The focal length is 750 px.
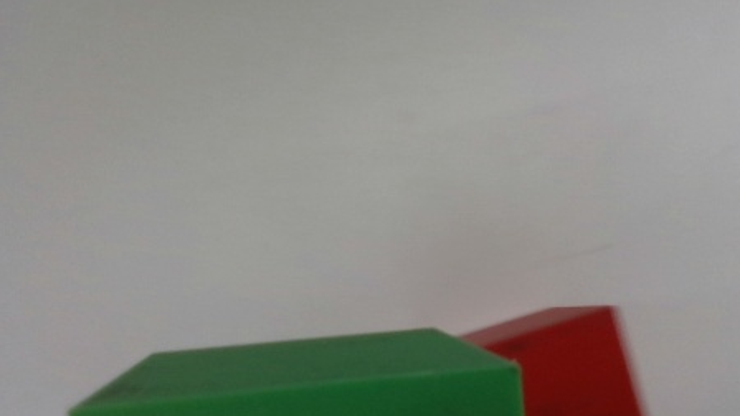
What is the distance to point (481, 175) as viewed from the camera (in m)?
0.236

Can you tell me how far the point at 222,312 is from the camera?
0.236 meters

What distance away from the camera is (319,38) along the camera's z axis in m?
0.237

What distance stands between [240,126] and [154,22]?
0.140ft

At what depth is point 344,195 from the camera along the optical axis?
236mm

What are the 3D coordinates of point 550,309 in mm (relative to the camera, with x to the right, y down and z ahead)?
(56, 31, 230)

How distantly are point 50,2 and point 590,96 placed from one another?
173mm

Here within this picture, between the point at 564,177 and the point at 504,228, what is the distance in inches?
0.98

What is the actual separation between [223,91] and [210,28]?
0.020 m

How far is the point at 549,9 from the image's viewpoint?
9.30 inches

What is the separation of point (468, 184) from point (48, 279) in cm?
13.4

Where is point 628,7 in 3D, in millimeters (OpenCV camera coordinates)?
(83, -64, 236)

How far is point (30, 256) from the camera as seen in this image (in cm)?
23.7

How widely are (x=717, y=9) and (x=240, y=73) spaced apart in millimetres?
153

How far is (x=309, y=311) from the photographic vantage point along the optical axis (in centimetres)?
23.6

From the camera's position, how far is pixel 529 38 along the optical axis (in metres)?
0.236

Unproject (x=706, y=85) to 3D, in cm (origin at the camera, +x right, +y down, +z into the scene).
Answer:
(10.7, -3.9, 23.5)

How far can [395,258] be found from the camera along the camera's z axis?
0.236 meters
